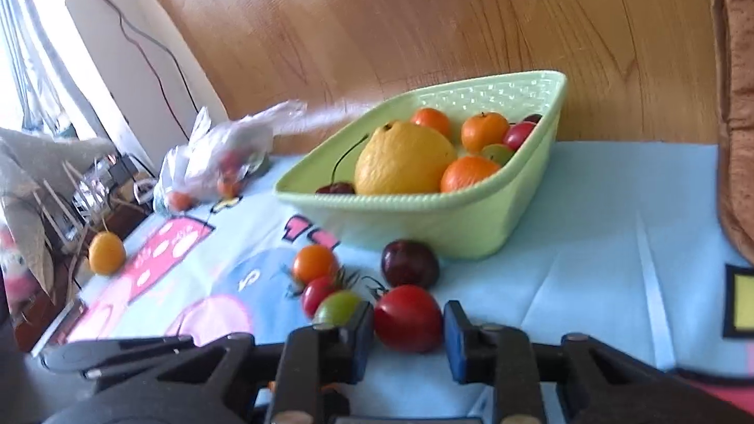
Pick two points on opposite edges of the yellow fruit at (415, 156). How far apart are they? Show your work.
True size ≈ 5.6 cm
Edges: (358, 159), (456, 155)
Size in the image = √((456 - 358)² + (159 - 155)²) = 98 px
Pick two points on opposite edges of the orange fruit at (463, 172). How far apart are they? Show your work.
True size ≈ 2.7 cm
Edges: (440, 184), (489, 160)
Size in the image = √((489 - 440)² + (184 - 160)²) = 55 px
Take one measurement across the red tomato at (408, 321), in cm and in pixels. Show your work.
True size ≈ 2.5 cm
Edges: (408, 285), (408, 352)
Size in the image = 352 - 285 = 67 px
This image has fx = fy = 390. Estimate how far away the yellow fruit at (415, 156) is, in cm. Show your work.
Distance from the camera = focal length · true size / size in the image = 390 · 5.6 / 98 = 22.3 cm
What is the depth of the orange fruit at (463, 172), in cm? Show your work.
Distance from the camera = focal length · true size / size in the image = 390 · 2.7 / 55 = 19.1 cm
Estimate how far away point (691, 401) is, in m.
0.050
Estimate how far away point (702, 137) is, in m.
0.201
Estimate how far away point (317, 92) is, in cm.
45.7
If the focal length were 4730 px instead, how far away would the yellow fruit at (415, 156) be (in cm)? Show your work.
Distance from the camera = focal length · true size / size in the image = 4730 · 5.6 / 98 = 270.3 cm
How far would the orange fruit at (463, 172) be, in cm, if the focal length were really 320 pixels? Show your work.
Distance from the camera = focal length · true size / size in the image = 320 · 2.7 / 55 = 15.7 cm
